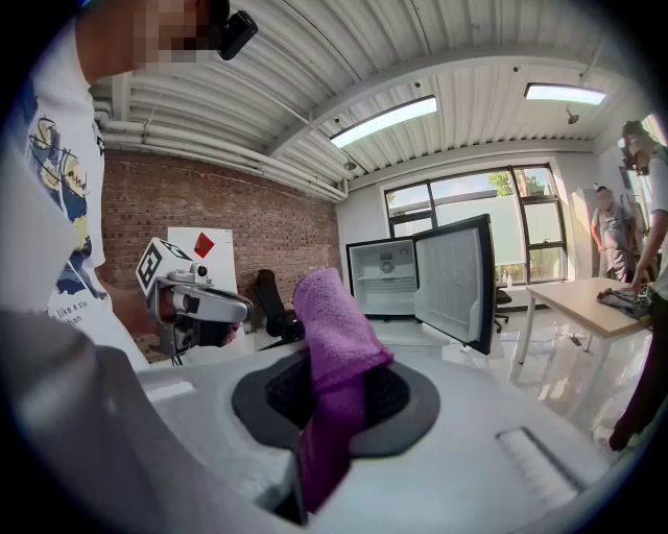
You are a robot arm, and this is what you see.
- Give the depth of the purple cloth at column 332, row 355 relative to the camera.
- 0.08m.
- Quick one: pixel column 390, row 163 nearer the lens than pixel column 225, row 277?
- No.
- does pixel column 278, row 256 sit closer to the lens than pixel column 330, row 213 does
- Yes.
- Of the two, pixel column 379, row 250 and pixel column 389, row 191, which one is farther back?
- Pixel column 389, row 191.
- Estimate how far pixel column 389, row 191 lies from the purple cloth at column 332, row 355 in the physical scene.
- 3.52m.
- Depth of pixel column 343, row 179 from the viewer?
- 3.04m.
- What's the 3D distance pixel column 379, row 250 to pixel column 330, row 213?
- 2.51m.
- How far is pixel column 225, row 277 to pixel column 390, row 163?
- 3.05m.
